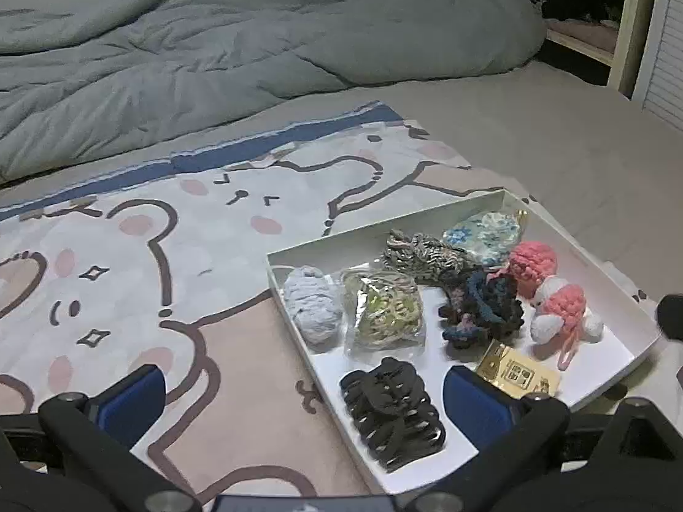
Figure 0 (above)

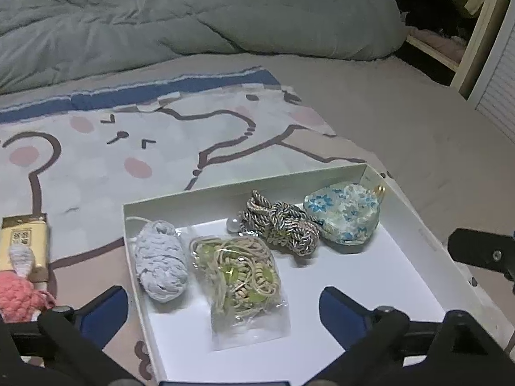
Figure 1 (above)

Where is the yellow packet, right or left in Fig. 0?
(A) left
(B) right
(B)
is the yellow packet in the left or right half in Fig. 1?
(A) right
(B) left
(B)
